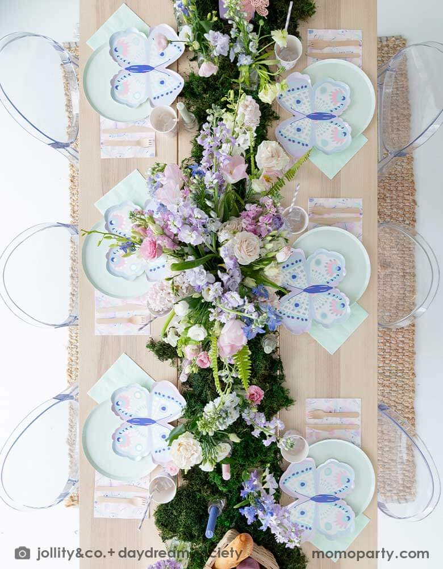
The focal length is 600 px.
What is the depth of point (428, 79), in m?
1.830
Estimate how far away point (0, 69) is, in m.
1.797
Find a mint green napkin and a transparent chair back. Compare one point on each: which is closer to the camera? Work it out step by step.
Mint green napkin: pixel (119, 379), depth: about 171.6 cm
Transparent chair back: pixel (404, 469), depth: about 192.1 cm
Depths: 171.6 < 192.1
Closer to the camera: mint green napkin
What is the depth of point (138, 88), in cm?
169.9
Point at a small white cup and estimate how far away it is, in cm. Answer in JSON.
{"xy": [289, 52], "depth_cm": 165.7}
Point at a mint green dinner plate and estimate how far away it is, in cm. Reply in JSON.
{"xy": [104, 447], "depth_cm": 171.2}
